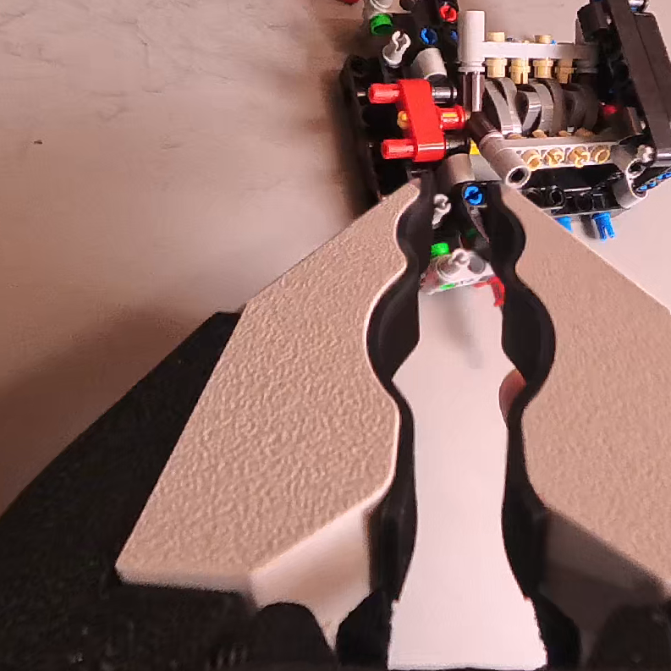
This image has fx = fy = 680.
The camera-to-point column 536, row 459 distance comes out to 7 centimeters.
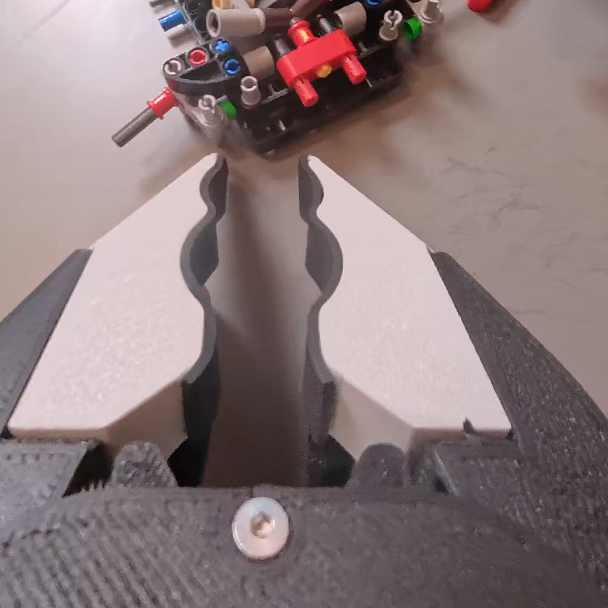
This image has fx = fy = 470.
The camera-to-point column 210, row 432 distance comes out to 15 centimeters.
